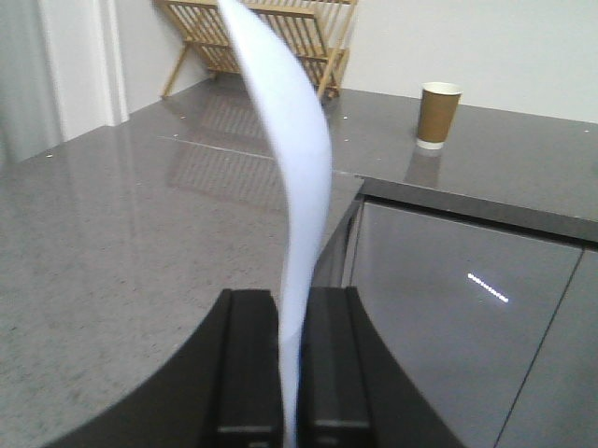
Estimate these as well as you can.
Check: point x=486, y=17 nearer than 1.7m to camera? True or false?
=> True
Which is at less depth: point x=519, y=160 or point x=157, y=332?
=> Point x=157, y=332
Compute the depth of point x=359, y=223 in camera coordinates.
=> 0.980m
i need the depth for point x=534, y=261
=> 0.881m
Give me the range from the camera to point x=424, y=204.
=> 0.899m
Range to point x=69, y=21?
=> 0.946m
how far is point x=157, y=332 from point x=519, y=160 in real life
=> 0.849m
